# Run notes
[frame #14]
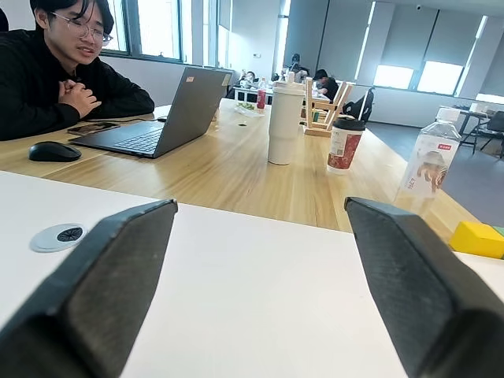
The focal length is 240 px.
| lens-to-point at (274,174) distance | 24.0 inches |
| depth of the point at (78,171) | 19.4 inches |
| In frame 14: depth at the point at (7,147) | 22.9 inches |
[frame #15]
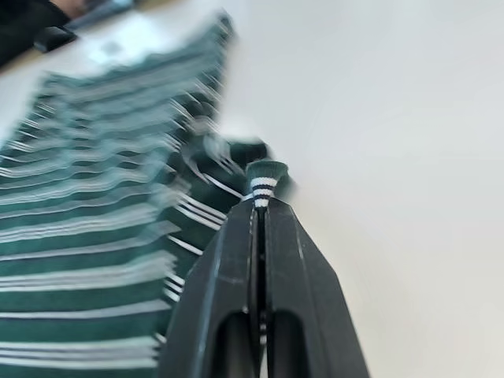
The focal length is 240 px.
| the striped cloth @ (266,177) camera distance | 3.7 inches |
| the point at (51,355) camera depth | 5.1 inches |
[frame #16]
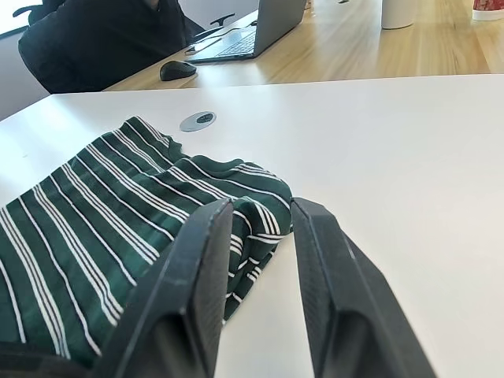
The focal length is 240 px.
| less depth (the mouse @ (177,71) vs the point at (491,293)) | The point at (491,293) |
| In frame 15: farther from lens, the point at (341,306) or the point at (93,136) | The point at (93,136) |
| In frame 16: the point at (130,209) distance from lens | 9.0 inches |
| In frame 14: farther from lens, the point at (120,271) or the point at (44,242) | The point at (44,242) |
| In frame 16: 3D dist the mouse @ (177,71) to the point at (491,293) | 26.7 inches |
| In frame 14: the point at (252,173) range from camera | 23.5 inches |
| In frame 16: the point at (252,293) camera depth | 6.1 inches |
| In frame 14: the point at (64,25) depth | 29.1 inches |
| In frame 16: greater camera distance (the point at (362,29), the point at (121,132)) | The point at (362,29) |
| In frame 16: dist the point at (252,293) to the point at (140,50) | 36.2 inches |
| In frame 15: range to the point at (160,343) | 4.6 inches |
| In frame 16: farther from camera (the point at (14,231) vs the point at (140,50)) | The point at (140,50) |
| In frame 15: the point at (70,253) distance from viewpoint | 6.1 inches |
